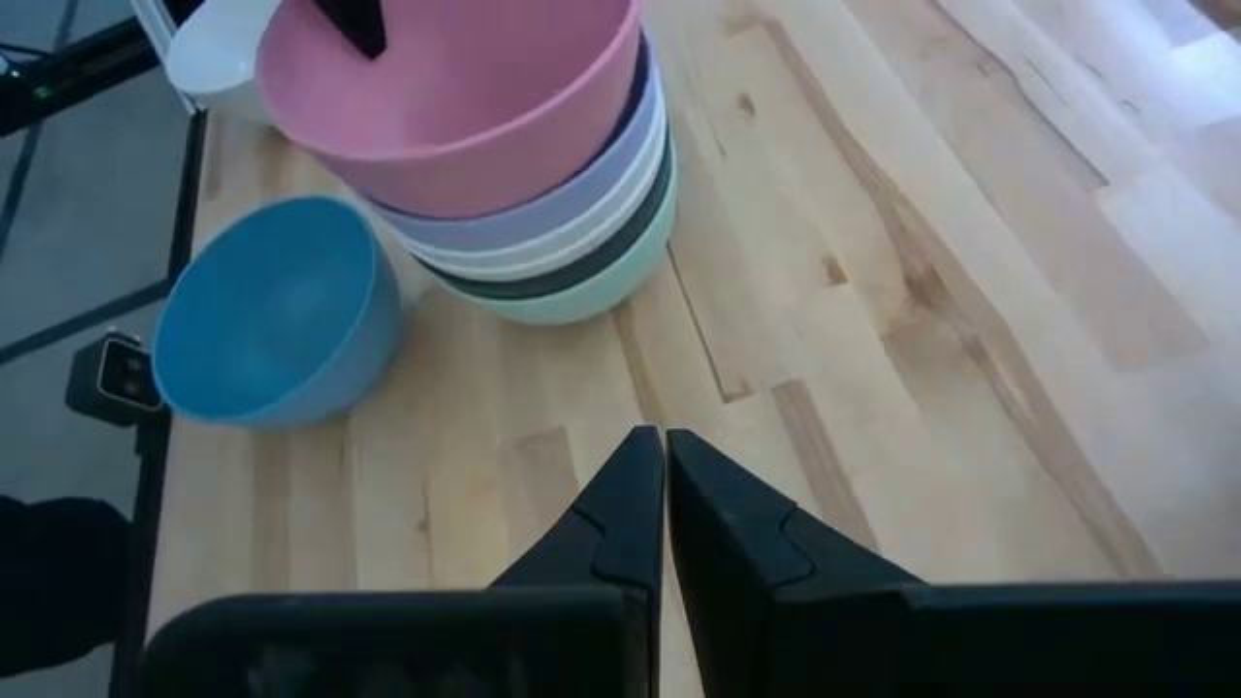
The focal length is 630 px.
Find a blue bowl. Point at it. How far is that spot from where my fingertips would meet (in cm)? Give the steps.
Where the fingertips would meet: pixel (679, 455), depth ≈ 10.9 cm
Blue bowl: pixel (278, 332), depth ≈ 41.8 cm
Forward = object depth - fingertip depth = 41.8 - 10.9 = 30.9 cm
Right of the fingertips ≈ -23.7 cm
Down from the fingertips ≈ -2.9 cm
Total distance = sqrt(forward^2 + right^2 + down^2) = sqrt(30.9^2 + (-23.7)^2 + (-2.9)^2) = 39.1 cm
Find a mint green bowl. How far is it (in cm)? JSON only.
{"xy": [557, 309], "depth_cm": 31.7}
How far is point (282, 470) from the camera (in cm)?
38.8
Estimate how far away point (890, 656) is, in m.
0.04
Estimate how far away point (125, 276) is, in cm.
176.6
